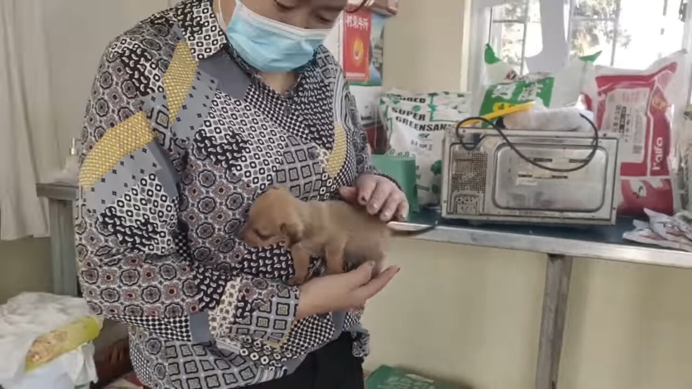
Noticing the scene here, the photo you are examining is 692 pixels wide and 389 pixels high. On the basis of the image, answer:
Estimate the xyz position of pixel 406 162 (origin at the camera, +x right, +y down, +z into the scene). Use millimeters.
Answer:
(116, -61, 1222)

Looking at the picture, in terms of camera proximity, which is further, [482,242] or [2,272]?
[2,272]

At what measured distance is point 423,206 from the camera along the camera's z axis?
1.27 m

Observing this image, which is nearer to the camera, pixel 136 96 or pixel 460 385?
pixel 136 96

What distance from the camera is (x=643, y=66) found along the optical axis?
5.65 ft

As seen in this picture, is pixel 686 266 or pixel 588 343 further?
pixel 588 343

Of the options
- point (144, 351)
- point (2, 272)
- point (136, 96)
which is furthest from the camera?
point (2, 272)

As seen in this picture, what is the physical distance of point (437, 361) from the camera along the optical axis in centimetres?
153

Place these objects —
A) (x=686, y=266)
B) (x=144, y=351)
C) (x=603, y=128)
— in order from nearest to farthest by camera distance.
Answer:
1. (x=144, y=351)
2. (x=686, y=266)
3. (x=603, y=128)

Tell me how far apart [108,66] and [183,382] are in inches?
13.7

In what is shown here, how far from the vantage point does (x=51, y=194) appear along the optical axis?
141cm

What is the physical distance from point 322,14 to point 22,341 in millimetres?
970

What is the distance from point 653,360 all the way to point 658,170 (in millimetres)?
408

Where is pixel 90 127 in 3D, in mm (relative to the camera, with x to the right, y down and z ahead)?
(-256, -67, 643)

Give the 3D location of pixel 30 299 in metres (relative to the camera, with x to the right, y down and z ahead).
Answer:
(-0.69, 0.23, 1.41)

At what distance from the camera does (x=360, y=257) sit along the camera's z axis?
700 millimetres

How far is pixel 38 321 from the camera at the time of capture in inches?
51.6

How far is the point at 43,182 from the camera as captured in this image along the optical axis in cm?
144

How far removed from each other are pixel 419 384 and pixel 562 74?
2.47ft

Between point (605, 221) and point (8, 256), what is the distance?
1.30 m

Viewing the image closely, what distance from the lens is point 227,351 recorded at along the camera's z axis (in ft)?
2.31

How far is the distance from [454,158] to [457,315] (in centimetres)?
51

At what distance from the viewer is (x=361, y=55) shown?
148cm
